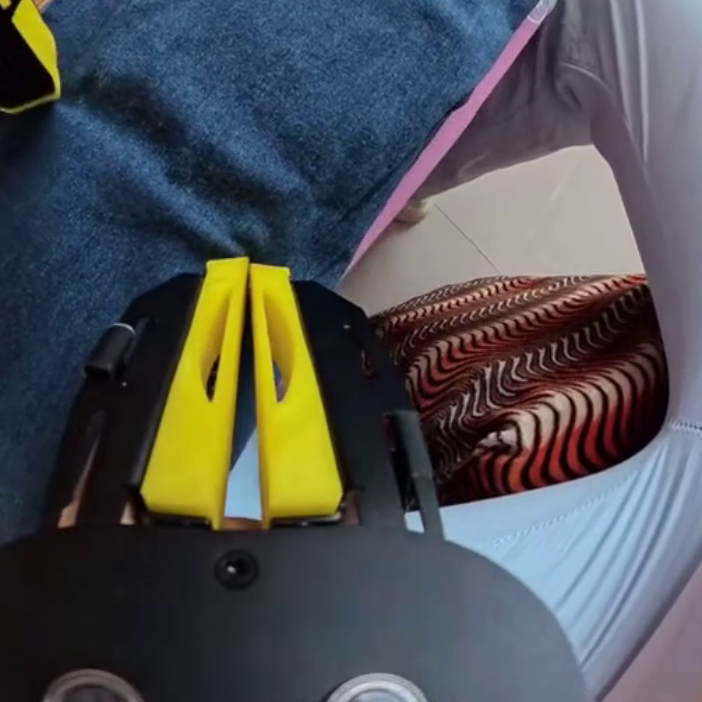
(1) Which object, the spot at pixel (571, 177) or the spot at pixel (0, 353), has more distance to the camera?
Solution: The spot at pixel (571, 177)
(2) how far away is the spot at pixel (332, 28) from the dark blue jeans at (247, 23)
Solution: 4.5cm
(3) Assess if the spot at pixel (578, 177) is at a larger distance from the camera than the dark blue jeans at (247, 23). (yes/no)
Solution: Yes
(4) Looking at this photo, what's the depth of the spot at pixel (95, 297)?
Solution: 15.3cm
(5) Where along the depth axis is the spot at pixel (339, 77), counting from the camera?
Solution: 16.6cm
